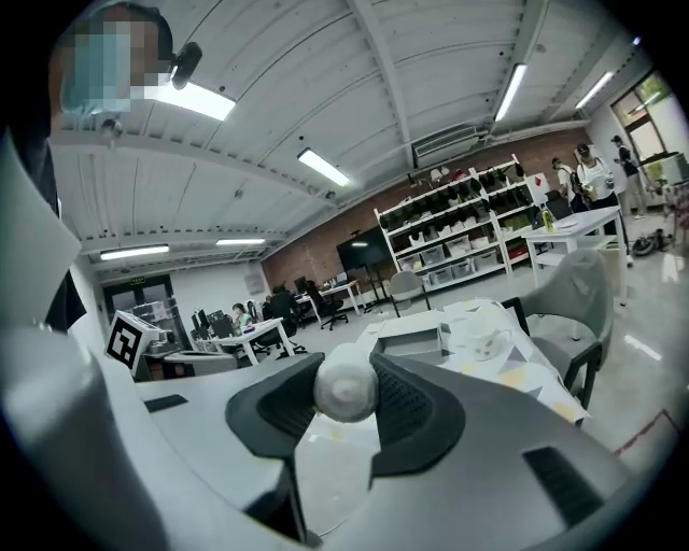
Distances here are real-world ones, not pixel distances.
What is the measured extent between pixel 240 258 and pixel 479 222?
6.404 m

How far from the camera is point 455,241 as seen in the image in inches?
103.22

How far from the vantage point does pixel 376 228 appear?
343.7 cm

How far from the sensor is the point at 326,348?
2.530m

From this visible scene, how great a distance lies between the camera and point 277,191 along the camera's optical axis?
279.0cm

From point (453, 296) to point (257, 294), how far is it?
228.93 inches

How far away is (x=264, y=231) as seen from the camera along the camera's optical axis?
4.315m

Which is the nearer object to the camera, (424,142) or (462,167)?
(424,142)

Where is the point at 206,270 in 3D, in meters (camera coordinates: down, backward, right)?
(-0.126, -4.106, -4.339)

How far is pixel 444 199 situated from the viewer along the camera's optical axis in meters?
2.630

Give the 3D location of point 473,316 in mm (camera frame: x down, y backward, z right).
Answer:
(180, -579, 538)

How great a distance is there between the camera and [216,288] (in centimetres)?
426.8

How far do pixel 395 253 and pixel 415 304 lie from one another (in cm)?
107.6

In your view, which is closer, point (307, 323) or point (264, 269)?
point (307, 323)

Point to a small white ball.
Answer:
(345,392)

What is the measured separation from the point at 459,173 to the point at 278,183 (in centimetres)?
328.7

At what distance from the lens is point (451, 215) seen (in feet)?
8.547

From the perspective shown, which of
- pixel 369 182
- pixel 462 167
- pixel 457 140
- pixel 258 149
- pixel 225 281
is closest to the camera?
pixel 258 149
